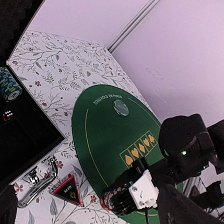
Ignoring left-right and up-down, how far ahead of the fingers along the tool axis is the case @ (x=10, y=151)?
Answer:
0.147 metres
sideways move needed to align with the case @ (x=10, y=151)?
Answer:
left: 0.126 metres
